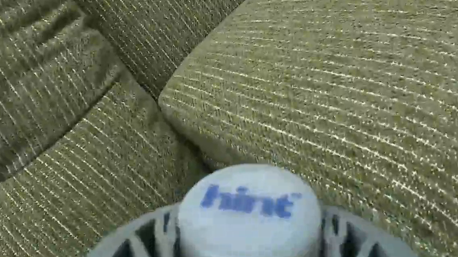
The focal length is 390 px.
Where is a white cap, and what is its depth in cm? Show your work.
Location: (249, 219)
Endpoints: (179, 236), (320, 236)
Apparent size = 320 - 179 = 141 px
Real size: about 3.6 cm
Distance = focal length * real size / apparent size = 390 * 3.6 / 141 = 10.0 cm
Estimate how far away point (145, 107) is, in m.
0.398
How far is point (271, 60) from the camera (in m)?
0.286
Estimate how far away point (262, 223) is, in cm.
9.9
